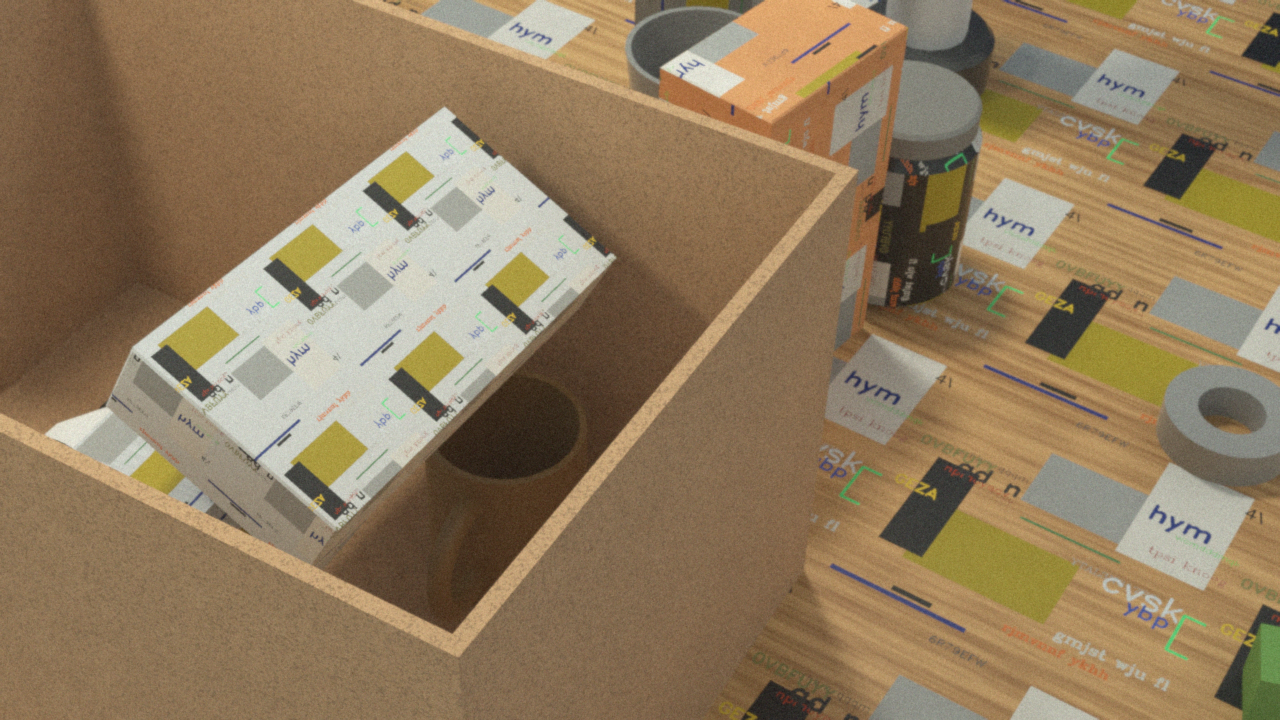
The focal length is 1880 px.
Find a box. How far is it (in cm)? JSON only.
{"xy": [359, 338], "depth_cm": 64.9}
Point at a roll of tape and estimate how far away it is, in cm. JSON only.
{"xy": [1212, 443], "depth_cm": 87.2}
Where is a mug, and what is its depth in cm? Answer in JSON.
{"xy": [499, 508], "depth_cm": 76.1}
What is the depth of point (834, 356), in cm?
93.6
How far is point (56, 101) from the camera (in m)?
0.85
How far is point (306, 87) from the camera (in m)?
0.80
